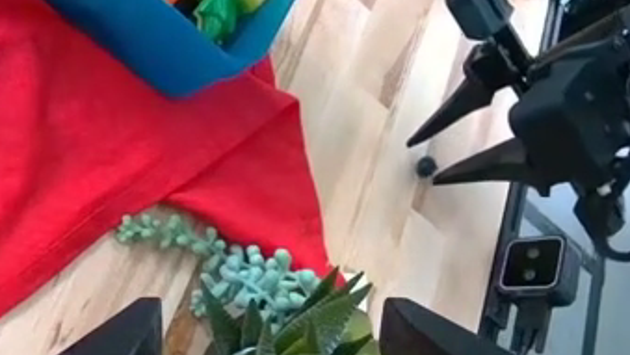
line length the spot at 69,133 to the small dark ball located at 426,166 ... 0.270 m
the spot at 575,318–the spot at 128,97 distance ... 2.288 m
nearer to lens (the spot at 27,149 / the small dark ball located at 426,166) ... the spot at 27,149
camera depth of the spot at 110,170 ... 0.300 m
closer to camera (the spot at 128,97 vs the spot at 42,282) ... the spot at 42,282
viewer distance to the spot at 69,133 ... 0.293 m
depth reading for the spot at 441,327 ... 0.094 m
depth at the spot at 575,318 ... 2.285 m
